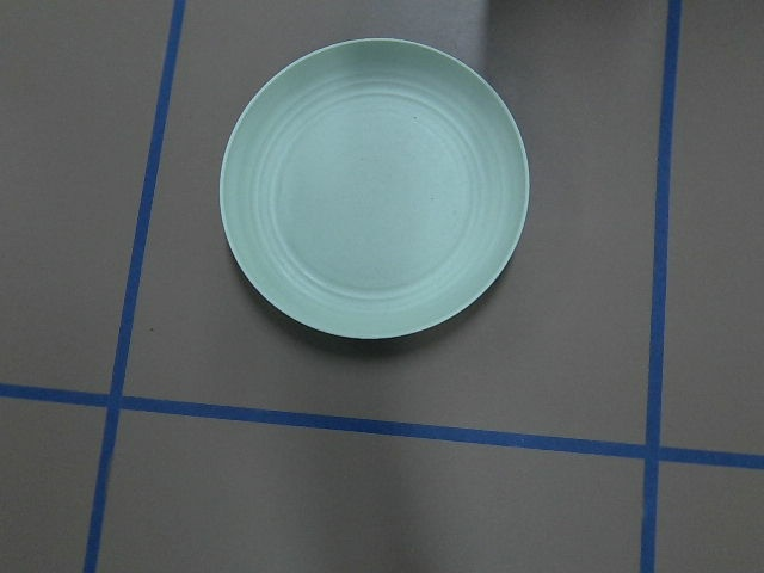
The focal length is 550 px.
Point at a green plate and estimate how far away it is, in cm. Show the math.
Location: (374, 186)
Opposite edges: (220, 189), (529, 189)
Size in the image = 529 - 220 = 309 px
Real size: about 23.9 cm
Distance from the camera = focal length * real size / size in the image = 550 * 23.9 / 309 = 42.5 cm
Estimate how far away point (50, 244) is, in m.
0.448
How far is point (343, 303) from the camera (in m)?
0.418
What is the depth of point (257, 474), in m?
0.423
